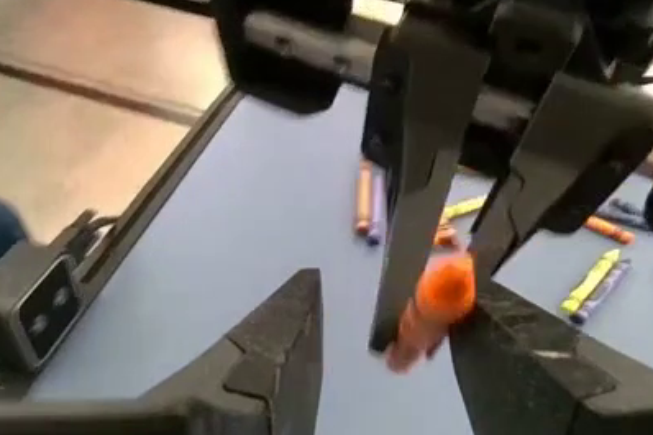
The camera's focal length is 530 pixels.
left/right + up/down from the gripper's centerline to the orange crayon located at (443,296) -> right 1.0cm; up 0.8cm
How much approach distance remains between the fingertips and the yellow crayon located at (612,255)? -> 26.7cm
how much left or right till im lined up with the yellow crayon located at (612,255) -> right 20.4cm
